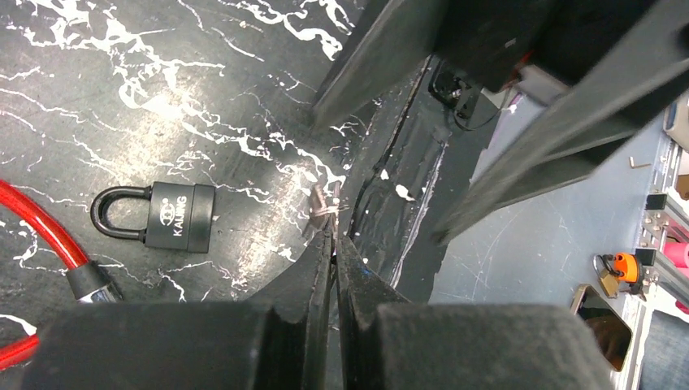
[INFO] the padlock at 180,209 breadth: 5.0 centimeters
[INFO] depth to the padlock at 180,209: 27.8 centimeters
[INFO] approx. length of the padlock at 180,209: 8.8 centimeters
